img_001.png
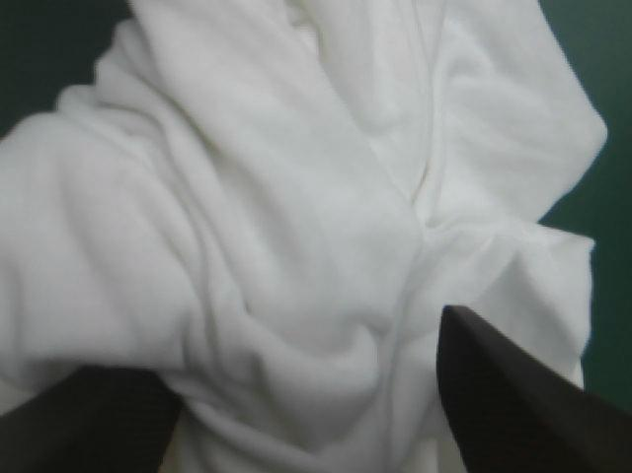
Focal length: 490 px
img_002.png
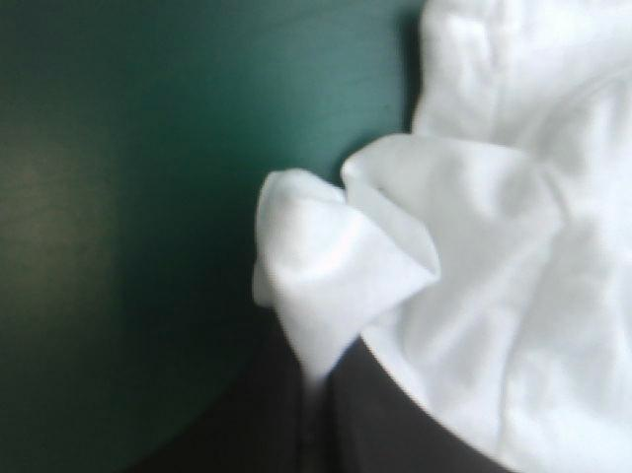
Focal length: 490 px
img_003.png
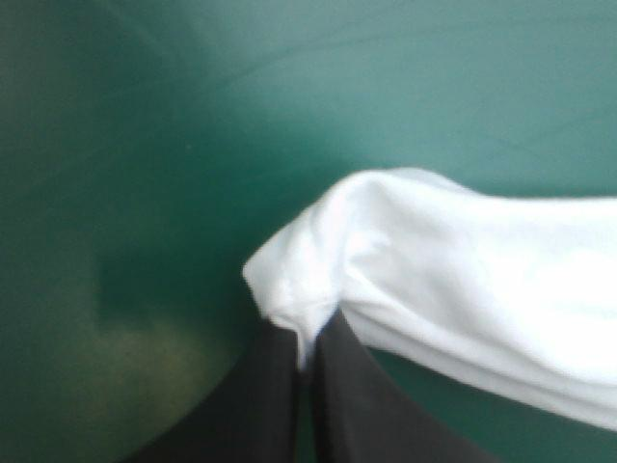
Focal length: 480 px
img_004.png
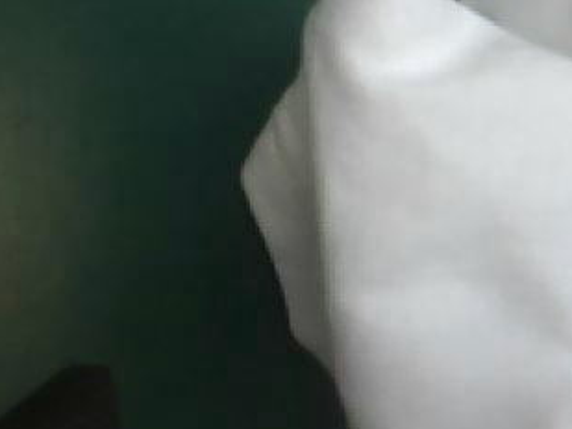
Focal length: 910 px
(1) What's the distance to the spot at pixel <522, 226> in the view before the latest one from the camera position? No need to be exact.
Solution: 11 centimeters
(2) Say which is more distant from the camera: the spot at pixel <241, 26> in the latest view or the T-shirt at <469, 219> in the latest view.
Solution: the spot at pixel <241, 26> in the latest view
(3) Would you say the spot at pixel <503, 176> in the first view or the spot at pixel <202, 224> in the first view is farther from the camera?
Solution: the spot at pixel <503, 176> in the first view
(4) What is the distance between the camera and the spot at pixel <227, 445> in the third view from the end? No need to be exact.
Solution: 6 centimeters
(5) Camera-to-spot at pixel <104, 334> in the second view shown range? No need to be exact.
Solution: 14 centimeters
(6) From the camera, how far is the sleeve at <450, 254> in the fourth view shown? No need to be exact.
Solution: 12 centimeters
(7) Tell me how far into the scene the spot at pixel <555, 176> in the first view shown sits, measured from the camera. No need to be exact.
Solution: 15 centimeters
